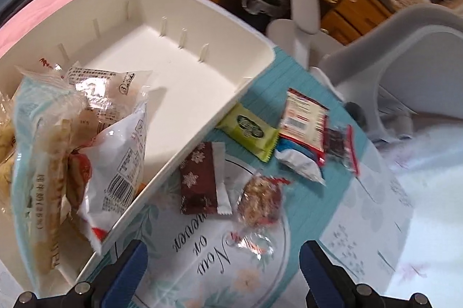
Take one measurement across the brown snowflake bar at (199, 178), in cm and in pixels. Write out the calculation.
Real size: about 4.8 cm
Endpoints: (180, 179), (224, 178)
Size in the image = sqrt((224 - 180)^2 + (179 - 178)^2) = 44 px
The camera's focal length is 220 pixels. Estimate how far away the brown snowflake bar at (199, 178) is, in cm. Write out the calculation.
Depth = focal length * real size / size in the image = 220 * 4.8 / 44 = 24.0 cm
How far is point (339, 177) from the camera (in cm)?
29.3
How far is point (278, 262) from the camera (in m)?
0.248
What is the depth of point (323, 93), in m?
0.315
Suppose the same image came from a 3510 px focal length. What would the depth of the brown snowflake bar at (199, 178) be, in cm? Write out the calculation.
Depth = focal length * real size / size in the image = 3510 * 4.8 / 44 = 382.9 cm
